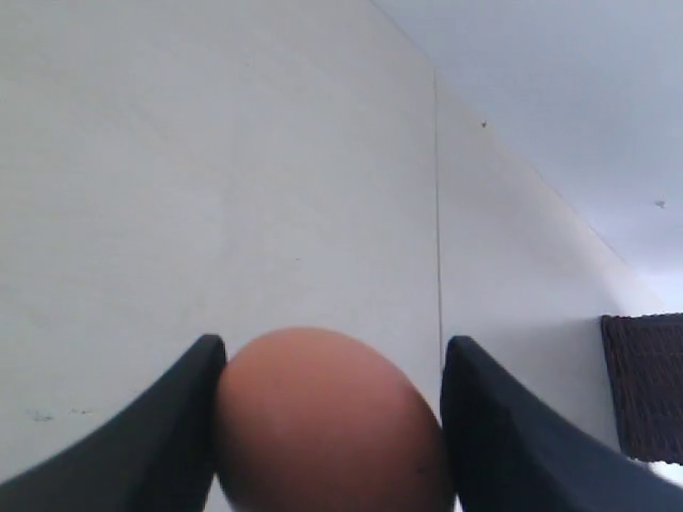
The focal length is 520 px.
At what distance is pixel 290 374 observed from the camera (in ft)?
0.291

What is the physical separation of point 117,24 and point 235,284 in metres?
0.158

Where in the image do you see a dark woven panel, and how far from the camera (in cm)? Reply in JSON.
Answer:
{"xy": [646, 385], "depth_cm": 69.9}

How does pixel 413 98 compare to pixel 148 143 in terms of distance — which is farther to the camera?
pixel 413 98

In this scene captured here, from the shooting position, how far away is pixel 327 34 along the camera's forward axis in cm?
43.9

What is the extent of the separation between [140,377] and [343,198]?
20.6 centimetres

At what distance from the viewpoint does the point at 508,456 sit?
3.20 inches

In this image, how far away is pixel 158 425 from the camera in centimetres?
8.0

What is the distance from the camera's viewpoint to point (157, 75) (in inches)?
11.89

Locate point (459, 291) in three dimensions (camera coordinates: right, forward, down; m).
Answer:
(0.119, 0.523, 0.058)

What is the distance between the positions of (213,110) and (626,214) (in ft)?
2.276

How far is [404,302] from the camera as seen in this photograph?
44.5 cm

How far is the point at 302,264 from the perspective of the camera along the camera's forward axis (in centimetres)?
35.9

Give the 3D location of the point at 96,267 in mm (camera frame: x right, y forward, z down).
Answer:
(-115, 251, 16)

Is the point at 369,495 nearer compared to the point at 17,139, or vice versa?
the point at 369,495

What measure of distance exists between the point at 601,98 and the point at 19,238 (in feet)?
1.959

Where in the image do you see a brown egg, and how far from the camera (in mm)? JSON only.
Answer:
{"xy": [326, 428], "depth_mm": 83}

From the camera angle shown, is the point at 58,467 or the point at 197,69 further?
the point at 197,69

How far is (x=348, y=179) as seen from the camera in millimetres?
419
